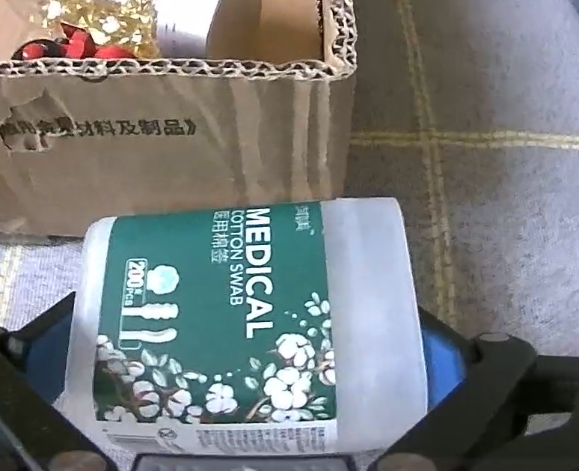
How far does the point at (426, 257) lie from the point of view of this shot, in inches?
7.0
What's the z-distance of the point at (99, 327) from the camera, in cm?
11.3
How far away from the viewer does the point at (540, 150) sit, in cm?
20.1
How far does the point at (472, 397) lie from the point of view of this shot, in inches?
3.0
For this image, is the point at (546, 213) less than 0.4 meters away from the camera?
yep
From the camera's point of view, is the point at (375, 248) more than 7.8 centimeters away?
yep
